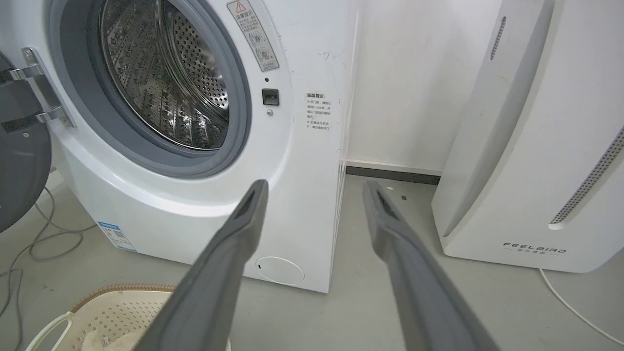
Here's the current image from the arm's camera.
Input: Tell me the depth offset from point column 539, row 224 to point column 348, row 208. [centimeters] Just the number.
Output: 32
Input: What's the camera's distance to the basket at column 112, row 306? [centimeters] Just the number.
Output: 46
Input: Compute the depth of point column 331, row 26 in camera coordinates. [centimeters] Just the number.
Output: 25
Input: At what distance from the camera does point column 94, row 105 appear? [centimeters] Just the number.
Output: 42
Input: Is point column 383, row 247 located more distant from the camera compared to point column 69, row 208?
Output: No
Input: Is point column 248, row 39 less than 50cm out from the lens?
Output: Yes
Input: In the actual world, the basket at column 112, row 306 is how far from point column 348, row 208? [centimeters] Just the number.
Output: 66
